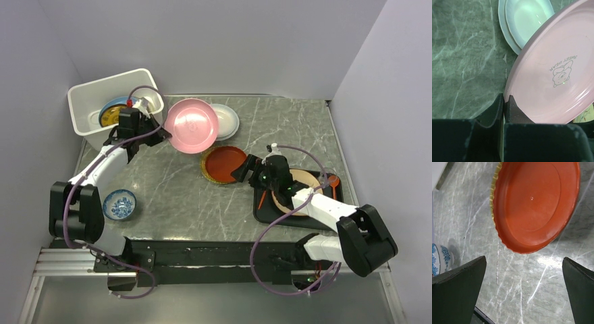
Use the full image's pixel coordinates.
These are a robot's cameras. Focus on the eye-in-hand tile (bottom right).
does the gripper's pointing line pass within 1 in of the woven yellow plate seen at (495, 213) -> no
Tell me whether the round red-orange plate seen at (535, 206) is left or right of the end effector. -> right
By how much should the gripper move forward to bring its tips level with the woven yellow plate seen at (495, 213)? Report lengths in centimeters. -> 13 cm
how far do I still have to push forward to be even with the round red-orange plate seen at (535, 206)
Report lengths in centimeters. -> 10 cm
